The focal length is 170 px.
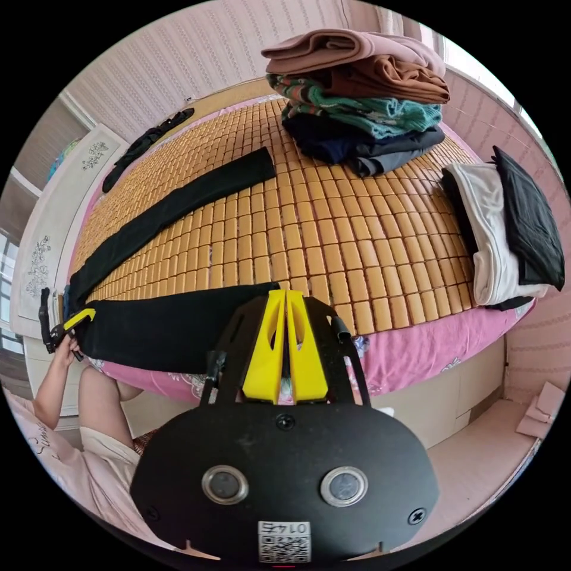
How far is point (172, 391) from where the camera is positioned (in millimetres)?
271

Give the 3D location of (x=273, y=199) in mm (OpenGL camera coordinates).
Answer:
(-23, 176, -294)

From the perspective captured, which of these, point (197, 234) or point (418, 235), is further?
point (197, 234)

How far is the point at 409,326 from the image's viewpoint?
20.9 cm

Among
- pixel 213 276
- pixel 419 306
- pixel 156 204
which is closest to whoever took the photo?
pixel 419 306

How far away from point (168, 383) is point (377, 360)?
15.64 inches

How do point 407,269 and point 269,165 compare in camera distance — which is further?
point 269,165

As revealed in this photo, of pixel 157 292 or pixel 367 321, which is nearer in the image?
pixel 367 321

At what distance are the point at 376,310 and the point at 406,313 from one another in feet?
0.17

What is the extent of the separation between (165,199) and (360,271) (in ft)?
1.76

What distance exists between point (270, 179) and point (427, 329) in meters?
0.41

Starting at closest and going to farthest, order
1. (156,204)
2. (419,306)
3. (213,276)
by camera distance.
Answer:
(419,306)
(213,276)
(156,204)

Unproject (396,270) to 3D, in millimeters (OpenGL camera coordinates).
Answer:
(175, 32, -228)

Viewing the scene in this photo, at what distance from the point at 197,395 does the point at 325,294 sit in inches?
11.73

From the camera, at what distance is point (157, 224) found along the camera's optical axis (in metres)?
0.34

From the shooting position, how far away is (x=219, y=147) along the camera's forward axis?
39.2 cm

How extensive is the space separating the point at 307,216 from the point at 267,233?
75 millimetres

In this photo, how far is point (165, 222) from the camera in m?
0.34

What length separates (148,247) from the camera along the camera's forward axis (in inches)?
13.73

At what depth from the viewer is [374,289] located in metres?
0.23

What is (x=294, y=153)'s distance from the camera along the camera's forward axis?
32.3cm

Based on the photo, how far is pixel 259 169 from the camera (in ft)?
1.02

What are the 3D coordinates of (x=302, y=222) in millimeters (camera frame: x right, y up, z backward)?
(29, 117, -272)
